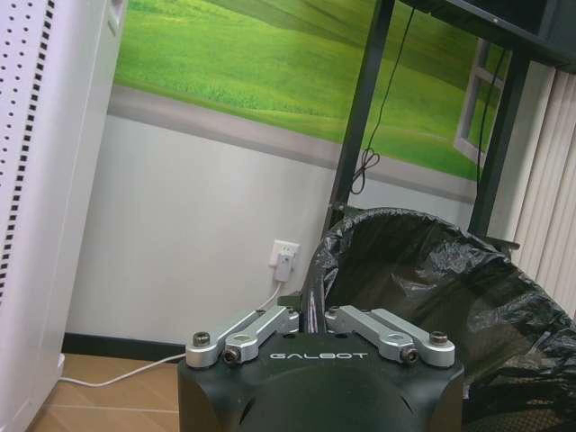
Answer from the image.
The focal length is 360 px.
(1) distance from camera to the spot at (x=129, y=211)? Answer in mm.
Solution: Roughly 1015 mm.
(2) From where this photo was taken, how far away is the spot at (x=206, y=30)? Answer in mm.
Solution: Roughly 1007 mm.
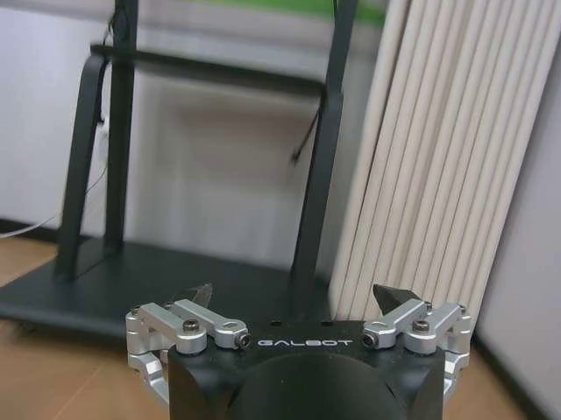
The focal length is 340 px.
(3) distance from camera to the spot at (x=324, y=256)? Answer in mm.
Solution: Roughly 971 mm.
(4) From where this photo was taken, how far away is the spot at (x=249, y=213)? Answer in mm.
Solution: Roughly 1007 mm.
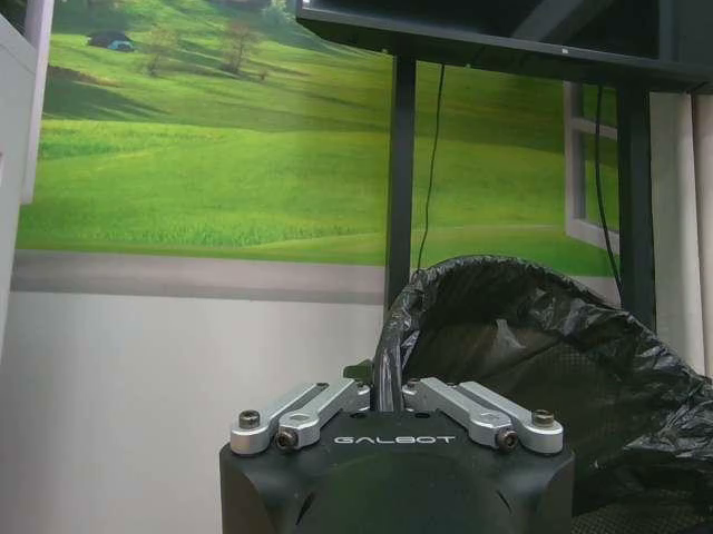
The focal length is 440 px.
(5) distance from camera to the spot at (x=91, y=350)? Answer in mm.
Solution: Roughly 887 mm.
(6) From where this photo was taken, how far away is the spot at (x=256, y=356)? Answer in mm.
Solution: Roughly 924 mm.
